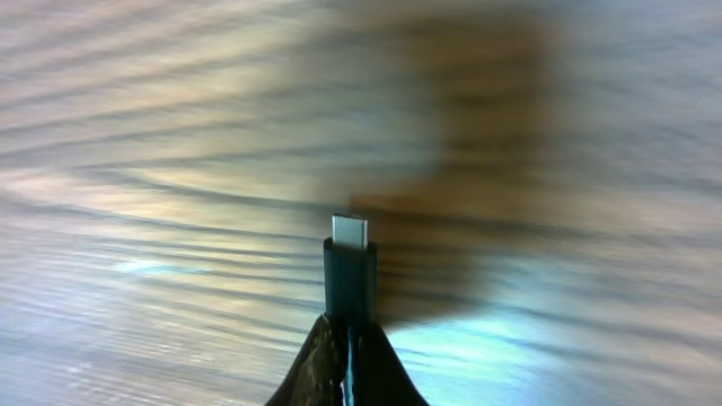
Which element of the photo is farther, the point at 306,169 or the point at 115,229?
the point at 115,229

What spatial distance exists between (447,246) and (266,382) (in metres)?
0.079

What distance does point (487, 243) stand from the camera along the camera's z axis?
8.4 centimetres

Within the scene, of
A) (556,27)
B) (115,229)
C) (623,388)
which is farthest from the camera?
(115,229)

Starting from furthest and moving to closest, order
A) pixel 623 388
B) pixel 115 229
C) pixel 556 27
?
pixel 115 229 > pixel 623 388 > pixel 556 27

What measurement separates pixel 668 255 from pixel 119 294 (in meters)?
0.156

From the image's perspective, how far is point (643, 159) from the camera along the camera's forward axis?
0.231 ft

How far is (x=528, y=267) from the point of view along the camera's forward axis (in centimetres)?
8.4

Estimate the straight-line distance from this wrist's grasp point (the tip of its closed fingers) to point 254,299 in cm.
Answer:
3.4

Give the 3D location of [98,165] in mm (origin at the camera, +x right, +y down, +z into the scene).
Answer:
(-76, -11, 106)

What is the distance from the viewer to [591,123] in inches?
2.77

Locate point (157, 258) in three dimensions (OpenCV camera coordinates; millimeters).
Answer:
(-62, 18, 113)

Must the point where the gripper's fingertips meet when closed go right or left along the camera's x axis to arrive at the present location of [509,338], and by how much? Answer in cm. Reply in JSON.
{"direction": "right", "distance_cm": 3.8}

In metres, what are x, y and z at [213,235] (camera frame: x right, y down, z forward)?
(-0.041, 0.010, 0.104)

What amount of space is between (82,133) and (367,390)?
0.342ft

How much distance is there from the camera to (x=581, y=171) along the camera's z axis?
7.4cm

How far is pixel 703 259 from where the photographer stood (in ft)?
0.242

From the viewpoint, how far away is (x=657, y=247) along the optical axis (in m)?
0.075

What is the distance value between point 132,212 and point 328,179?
0.065 meters

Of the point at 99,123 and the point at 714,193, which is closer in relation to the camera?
the point at 714,193

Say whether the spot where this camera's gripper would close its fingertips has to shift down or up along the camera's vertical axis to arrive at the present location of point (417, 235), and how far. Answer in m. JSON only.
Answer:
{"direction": "up", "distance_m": 0.027}

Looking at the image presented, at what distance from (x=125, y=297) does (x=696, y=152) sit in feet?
0.521

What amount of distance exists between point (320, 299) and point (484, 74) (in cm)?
7.0

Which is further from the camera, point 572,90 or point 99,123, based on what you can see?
point 99,123

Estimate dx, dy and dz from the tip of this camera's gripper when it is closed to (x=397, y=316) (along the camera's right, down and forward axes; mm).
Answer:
(11, -4, 3)

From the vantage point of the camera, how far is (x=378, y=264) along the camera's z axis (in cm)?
9.4

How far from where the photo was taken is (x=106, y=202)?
0.111 metres
